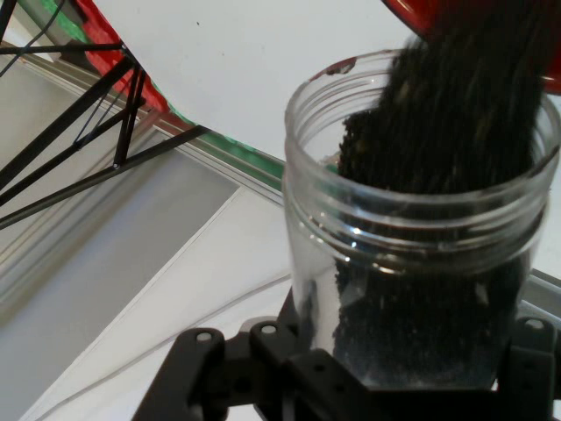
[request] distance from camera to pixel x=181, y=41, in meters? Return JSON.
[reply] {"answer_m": 0.587}
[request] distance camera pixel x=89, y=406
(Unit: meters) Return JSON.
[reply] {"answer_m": 0.813}
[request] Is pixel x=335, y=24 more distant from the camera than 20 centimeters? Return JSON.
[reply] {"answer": true}
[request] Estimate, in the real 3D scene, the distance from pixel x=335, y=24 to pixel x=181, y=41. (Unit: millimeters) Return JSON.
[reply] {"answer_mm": 278}
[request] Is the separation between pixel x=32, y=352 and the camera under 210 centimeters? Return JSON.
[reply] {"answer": true}
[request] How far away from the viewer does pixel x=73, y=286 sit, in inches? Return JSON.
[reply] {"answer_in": 40.0}
